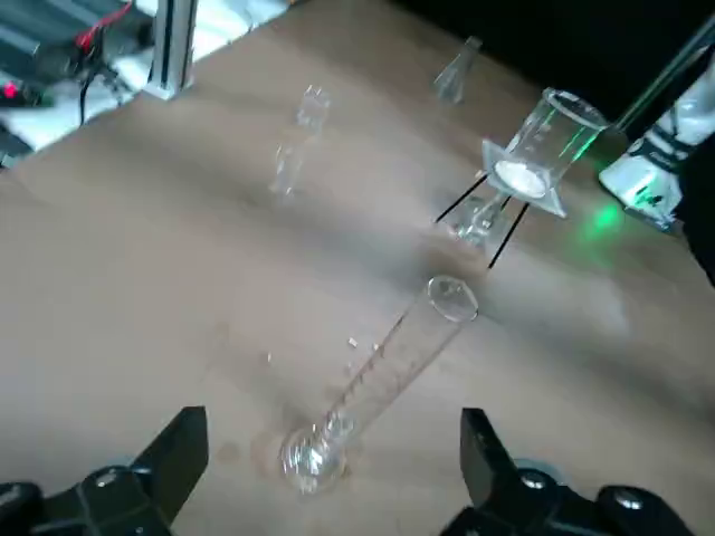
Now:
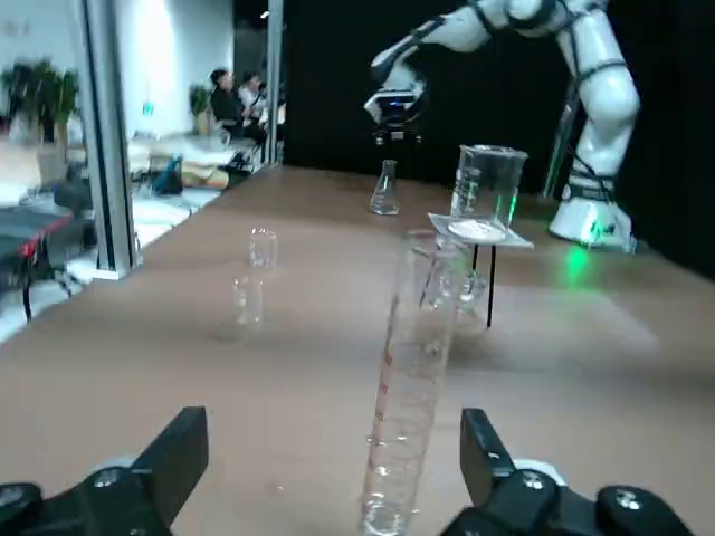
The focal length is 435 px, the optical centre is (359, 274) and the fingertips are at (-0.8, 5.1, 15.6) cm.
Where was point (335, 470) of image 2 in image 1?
[318, 361]
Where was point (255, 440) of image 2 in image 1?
[259, 314]
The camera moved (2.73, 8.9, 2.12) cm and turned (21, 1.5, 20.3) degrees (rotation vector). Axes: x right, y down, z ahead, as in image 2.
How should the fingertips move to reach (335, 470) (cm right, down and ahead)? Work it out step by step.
Same point in image 1: (318, 361)
Lens distortion: small
With the camera's turn undone = (318, 361) rotated by (-21, -1.5, -20.3) degrees = (369, 559)
Disparity in y = 559 - 470 = 89 px
Pixels from centre = 559 - 274 = 285 px
Depth = (focal length × move down - pixels from centre × move ahead) / disparity = (435 × 8.9 - 285 × 2.12) / 89 = (3871.5 - 604.2) / 89 = 3267.3 / 89 = 36.7 cm
Right of the camera ≈ -2.0 cm
Down from the camera ≈ 16.7 cm
Offset = (right, down, depth) - fingertips = (-2.0, 16.7, 36.7) - (-0.8, 5.1, 15.6) = (-1.2, 11.6, 21.1) cm
Between the fingers? no
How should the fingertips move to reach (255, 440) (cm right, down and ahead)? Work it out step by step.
Same point in image 1: (259, 314)
Lens distortion: small
With the camera's turn undone = (259, 314) rotated by (-21, -1.5, -20.3) degrees = (287, 527)
Disparity in y = 527 - 440 = 87 px
Pixels from centre = 527 - 274 = 253 px
Depth = (focal length × move down - pixels from centre × move ahead) / disparity = (435 × 8.9 - 253 × 2.12) / 87 = (3871.5 - 536.36) / 87 = 3335.14 / 87 = 38.3 cm
Right of the camera ≈ -9.2 cm
Down from the camera ≈ 14.8 cm
Offset = (right, down, depth) - fingertips = (-9.2, 14.8, 38.3) - (-0.8, 5.1, 15.6) = (-8.4, 9.7, 22.7) cm
Between the fingers? no
